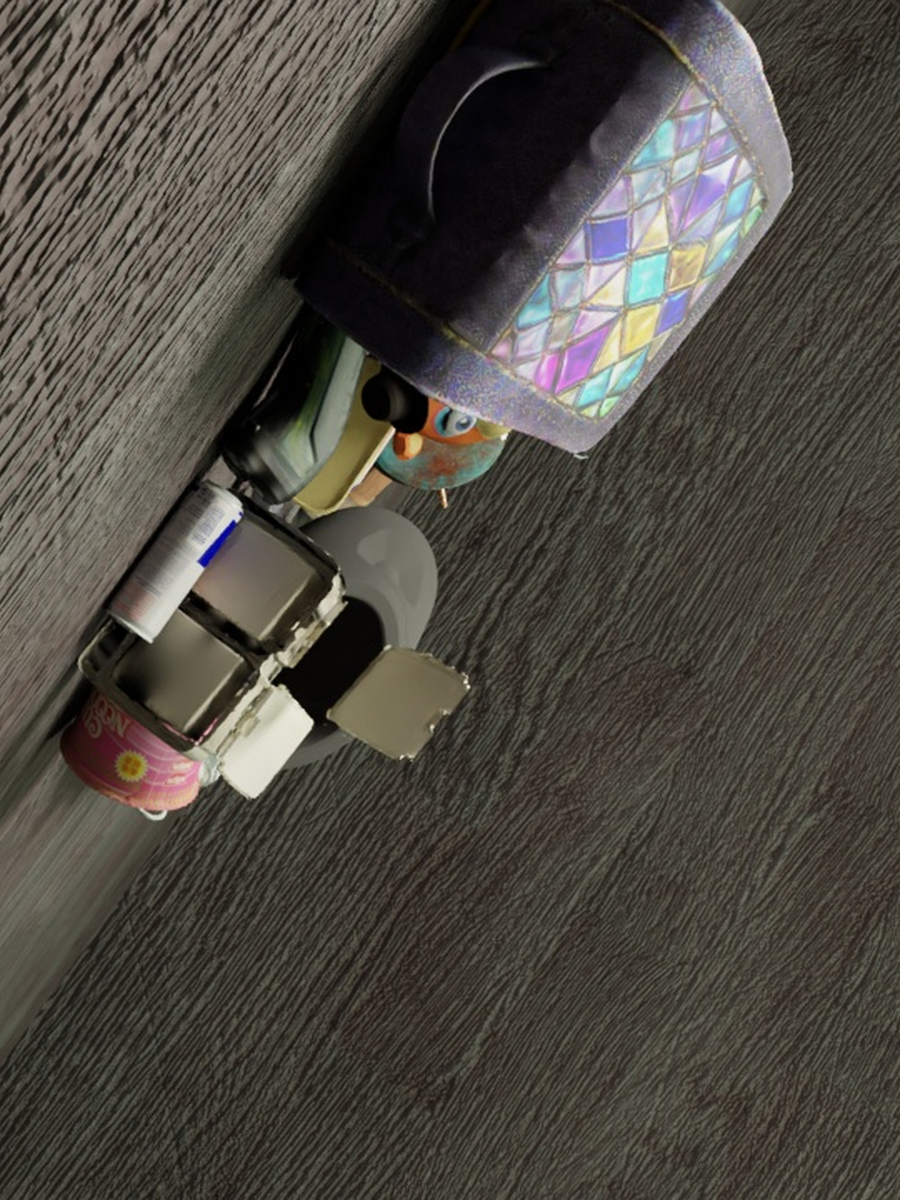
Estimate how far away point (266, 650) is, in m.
0.847
